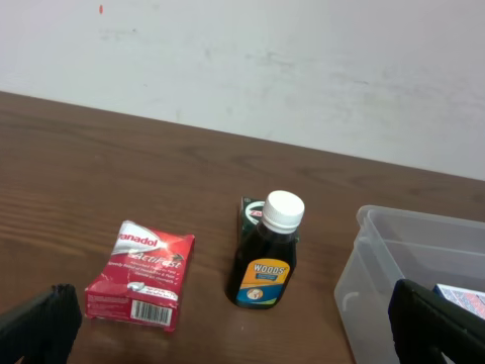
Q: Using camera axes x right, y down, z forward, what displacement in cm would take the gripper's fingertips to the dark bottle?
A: [3.2, 2.2, 16.3]
